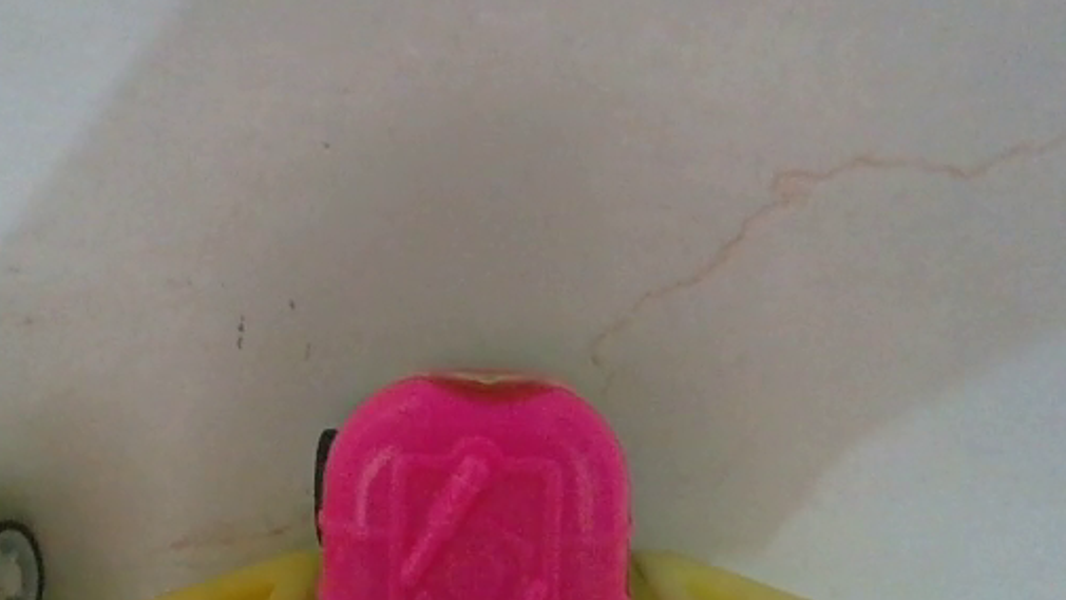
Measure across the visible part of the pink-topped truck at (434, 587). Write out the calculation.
Actual size ≈ 2.7 cm
Edge pixels: (319, 587), (625, 587)
Apparent size = 625 - 319 = 306 px
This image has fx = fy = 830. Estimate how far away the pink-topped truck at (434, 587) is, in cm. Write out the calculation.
Depth = focal length · actual size / apparent size = 830 · 2.7 / 306 = 7.3 cm
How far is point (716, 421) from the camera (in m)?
0.10
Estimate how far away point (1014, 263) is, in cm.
9.5
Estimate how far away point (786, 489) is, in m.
0.10
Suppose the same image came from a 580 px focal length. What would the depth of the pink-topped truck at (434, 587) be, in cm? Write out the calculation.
Depth = focal length · actual size / apparent size = 580 · 2.7 / 306 = 5.1 cm
